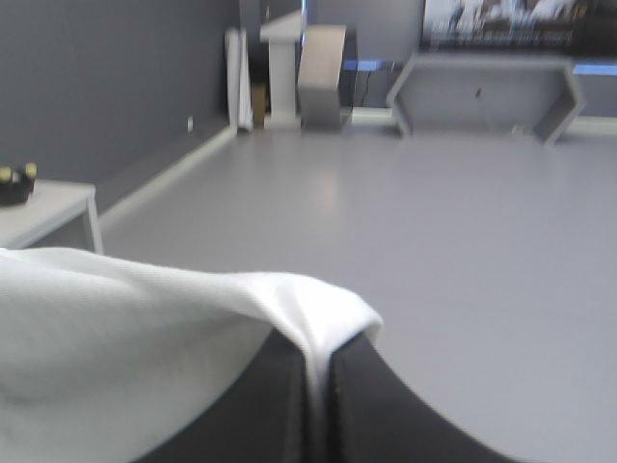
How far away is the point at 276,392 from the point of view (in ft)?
0.256

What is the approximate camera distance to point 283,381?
0.266 feet

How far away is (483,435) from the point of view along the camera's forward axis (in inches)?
30.30

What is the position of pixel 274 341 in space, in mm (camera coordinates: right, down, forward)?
(-7, 27, 96)

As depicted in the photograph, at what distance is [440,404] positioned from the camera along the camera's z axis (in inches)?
32.55

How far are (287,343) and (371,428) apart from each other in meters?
0.031

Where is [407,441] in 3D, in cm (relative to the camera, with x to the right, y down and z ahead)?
(1.3, 3.1, 6.4)

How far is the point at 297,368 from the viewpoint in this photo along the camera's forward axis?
86mm

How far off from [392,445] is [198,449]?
2.5 cm

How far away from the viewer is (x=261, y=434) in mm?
65

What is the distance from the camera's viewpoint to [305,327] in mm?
100

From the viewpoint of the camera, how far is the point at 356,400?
7.5 centimetres

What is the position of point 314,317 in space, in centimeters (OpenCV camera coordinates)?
(0.2, 2.4, 10.5)

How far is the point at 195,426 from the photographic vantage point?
0.224 ft
